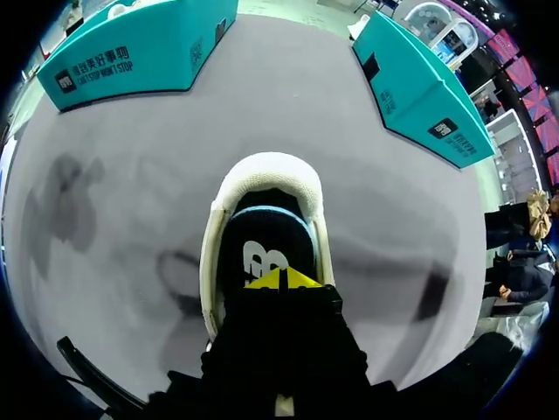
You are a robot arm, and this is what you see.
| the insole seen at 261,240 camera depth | 11 cm |
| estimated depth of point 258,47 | 25 cm |
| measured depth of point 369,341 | 18 cm |
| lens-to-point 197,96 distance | 20 cm |
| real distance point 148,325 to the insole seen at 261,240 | 17 cm |
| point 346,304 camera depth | 18 cm |
